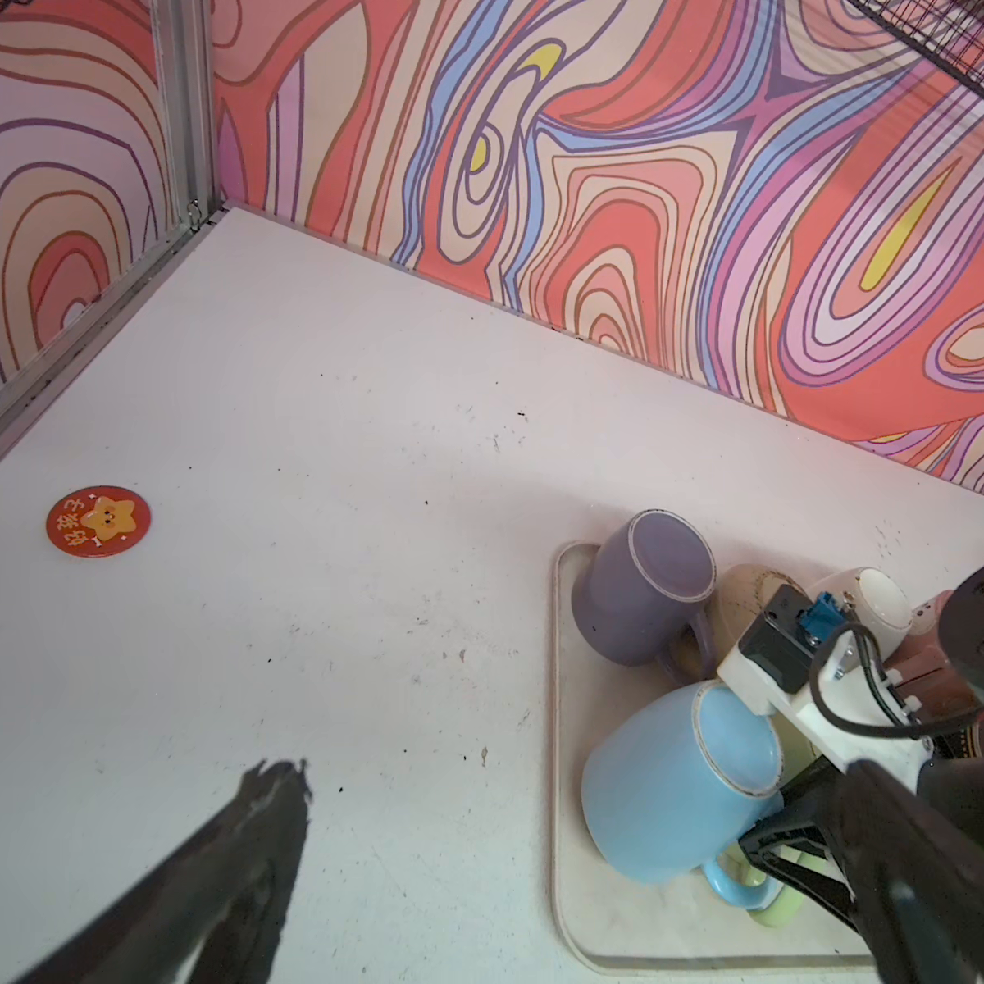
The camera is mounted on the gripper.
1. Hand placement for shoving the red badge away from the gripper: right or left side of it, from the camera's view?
right
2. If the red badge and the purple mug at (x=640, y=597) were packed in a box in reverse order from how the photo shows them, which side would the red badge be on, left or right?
right
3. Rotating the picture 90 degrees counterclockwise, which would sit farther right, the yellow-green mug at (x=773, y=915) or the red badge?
the yellow-green mug
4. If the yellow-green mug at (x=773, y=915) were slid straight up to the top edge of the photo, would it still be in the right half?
yes
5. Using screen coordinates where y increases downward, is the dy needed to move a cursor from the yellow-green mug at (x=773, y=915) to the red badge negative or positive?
negative
